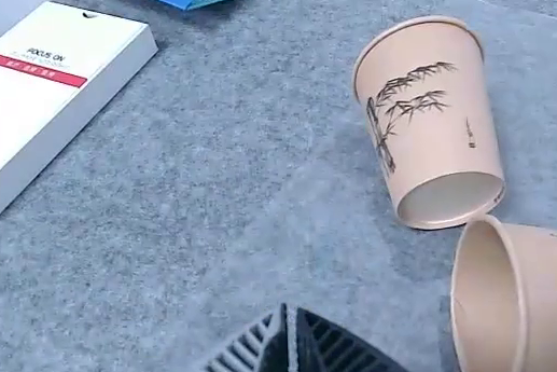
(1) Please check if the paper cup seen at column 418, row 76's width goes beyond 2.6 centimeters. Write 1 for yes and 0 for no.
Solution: 1
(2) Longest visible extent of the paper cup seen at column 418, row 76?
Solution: About 10.5 centimeters.
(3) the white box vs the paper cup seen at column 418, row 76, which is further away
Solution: The white box.
